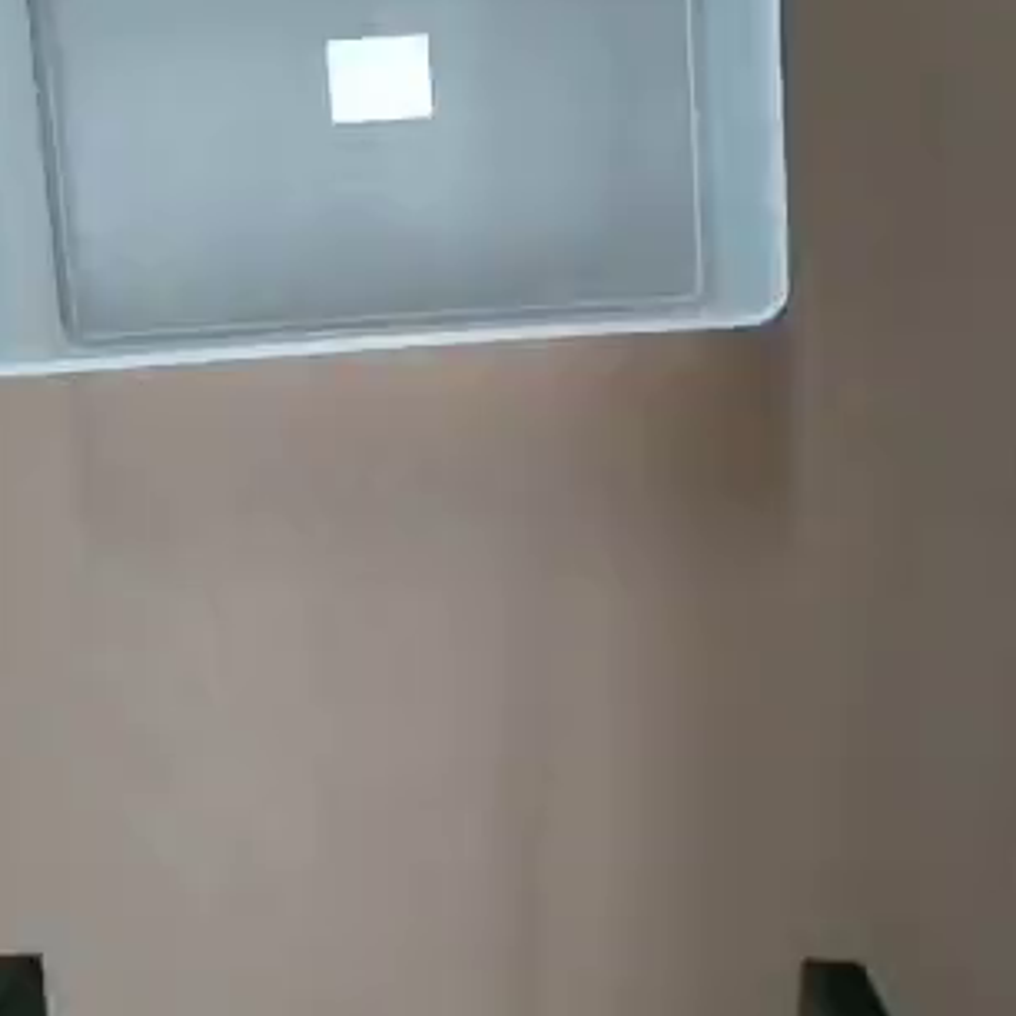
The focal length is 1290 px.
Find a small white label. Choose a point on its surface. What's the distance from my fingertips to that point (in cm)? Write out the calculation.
Where the fingertips would meet: pixel (432, 981), depth ~ 15.6 cm
Small white label: pixel (380, 74), depth ~ 57.8 cm
Ahead = object depth - fingertip depth = 57.8 - 15.6 = 42.2 cm
Right of the fingertips ~ -4.6 cm
Down from the fingertips ~ -27.0 cm
Straight-line distance = sqrt(ahead**2 + right**2 + down**2) = sqrt(42.2**2 + (-4.6)**2 + (-27.0)**2) = 50.3 cm
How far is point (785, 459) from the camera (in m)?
0.604
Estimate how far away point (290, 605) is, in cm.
61.0
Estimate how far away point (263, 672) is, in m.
0.614
